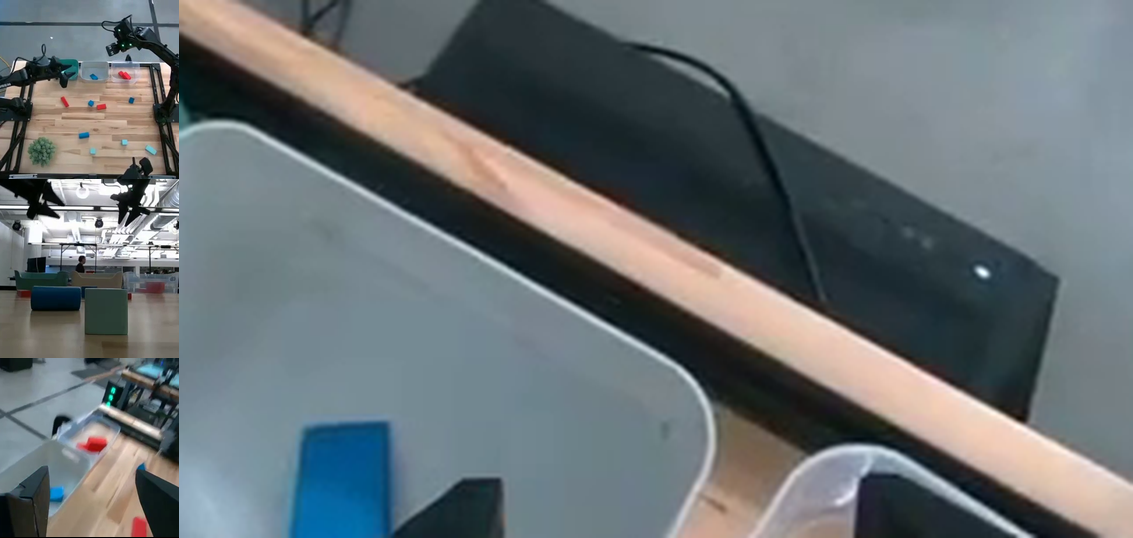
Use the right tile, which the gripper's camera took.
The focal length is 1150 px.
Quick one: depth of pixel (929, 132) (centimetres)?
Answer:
The camera is 135.9 centimetres from pixel (929, 132).
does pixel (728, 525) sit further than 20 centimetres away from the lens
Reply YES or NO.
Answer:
YES
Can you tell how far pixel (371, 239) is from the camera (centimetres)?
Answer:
Maybe 38.5 centimetres.
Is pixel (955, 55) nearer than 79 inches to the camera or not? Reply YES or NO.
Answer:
YES
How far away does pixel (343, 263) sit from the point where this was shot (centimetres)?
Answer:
It's roughly 40.5 centimetres from the lens.
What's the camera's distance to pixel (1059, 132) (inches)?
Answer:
53.4 inches.
